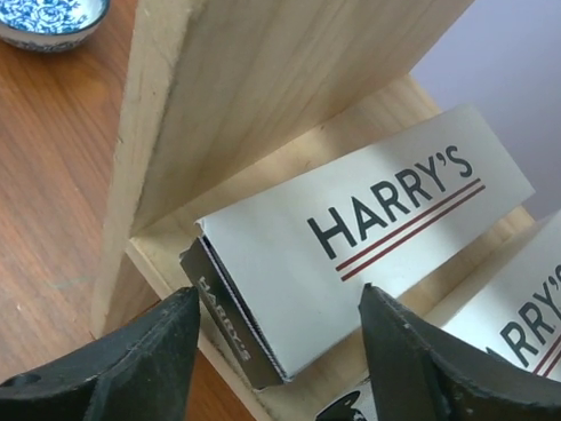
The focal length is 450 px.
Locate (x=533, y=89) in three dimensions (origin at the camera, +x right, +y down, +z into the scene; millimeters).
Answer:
(174, -83, 313)

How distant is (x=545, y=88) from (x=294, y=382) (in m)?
0.27

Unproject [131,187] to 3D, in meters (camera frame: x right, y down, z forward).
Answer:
(-0.045, -0.007, 0.137)

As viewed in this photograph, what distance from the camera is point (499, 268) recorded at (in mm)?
189

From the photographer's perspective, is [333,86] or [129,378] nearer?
[129,378]

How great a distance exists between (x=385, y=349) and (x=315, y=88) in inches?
4.00

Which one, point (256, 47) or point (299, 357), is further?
point (299, 357)

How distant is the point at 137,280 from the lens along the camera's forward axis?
23.5 cm

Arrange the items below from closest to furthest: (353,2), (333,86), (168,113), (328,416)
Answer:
(168,113), (353,2), (328,416), (333,86)

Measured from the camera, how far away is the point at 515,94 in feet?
1.06

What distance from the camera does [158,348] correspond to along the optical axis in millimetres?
98

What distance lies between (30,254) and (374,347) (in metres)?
0.32

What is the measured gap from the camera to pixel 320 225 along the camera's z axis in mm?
158

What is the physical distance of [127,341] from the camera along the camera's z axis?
94 mm

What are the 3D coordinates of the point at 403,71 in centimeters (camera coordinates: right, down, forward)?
(7.1, -8.0, 26.4)

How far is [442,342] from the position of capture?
93 mm

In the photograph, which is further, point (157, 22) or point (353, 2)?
point (353, 2)

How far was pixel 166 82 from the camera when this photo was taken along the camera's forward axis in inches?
3.81

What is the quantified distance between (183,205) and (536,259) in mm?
154

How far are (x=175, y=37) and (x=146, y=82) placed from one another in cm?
1.9

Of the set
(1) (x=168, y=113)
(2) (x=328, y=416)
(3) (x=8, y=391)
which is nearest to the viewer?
(3) (x=8, y=391)

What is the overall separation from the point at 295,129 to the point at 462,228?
0.08 metres

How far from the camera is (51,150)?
1.286 ft
